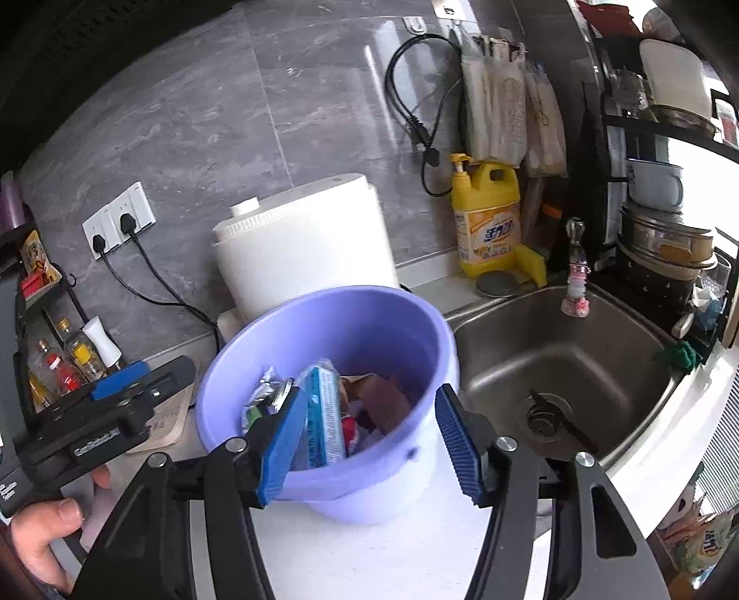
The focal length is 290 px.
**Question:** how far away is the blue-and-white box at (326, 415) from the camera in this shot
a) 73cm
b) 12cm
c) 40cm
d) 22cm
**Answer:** d

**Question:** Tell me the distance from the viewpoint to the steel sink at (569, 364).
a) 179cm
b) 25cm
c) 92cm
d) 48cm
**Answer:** d

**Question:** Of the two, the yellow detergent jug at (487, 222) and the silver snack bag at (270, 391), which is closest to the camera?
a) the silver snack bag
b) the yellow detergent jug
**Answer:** a

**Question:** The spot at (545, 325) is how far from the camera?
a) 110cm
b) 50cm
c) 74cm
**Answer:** b

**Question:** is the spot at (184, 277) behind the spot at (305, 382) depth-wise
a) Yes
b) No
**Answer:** a

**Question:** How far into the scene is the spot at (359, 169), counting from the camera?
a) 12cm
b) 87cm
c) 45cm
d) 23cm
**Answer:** c

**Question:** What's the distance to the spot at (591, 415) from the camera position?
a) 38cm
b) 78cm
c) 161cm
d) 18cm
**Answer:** a

